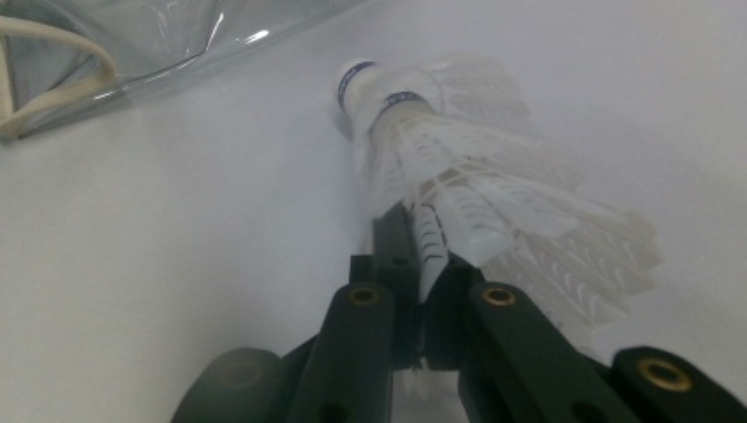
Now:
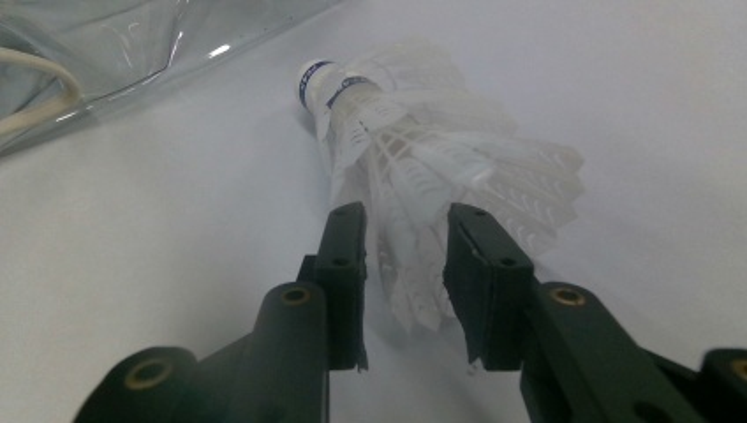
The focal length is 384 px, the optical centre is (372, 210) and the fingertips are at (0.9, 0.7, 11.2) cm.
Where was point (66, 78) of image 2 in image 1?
[102, 57]
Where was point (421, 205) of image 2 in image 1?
[469, 237]
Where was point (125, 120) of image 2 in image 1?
[159, 104]
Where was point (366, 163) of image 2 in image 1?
[407, 188]
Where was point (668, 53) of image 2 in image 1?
out of view
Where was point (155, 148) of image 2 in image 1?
[188, 137]
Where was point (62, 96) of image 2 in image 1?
[98, 74]
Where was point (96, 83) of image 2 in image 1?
[131, 63]
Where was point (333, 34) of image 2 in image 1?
[378, 26]
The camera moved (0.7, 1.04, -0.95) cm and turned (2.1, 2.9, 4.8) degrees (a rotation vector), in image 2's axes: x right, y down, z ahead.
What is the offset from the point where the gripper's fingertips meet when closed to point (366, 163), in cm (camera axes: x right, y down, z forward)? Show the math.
Same point in image 1: (407, 188)
Lens distortion: small
Without the rotation = (407, 188) rotated by (-2.1, -2.9, -4.8) degrees = (386, 200)
Disparity in y = 200 - 163 = 37 px
Pixels from centre = 200 - 210 = -10 px
Depth = (focal length * move down - pixels from centre * move ahead) / disparity = (384 * 1.04 - (-10) * (-0.95)) / 37 = (399.36 - 9.5) / 37 = 389.86 / 37 = 10.5 cm
Right of the camera = (x - centre x) * depth / focal length = (366 - 372) * 10.5 / 384 = -0.2 cm
Down from the camera = (y - centre y) * depth / focal length = (163 - 210) * 10.5 / 384 = -1.3 cm
Offset = (right, down, depth) - fingertips = (-0.2, -1.3, 10.5) - (0.9, 0.7, 11.2) = (-1.1, -2.0, -0.7) cm
Between the fingers? no
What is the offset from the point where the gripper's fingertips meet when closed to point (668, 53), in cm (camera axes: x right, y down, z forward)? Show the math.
Same point in image 1: out of view, so can't triangulate
Estimated depth: about 18.2 cm
Right of the camera: about 14.2 cm
Down from the camera: about -7.5 cm
Offset = (right, down, depth) - fingertips = (14.2, -7.5, 18.2) - (0.9, 0.7, 11.2) = (13.3, -8.2, 7.0) cm
Between the fingers? no
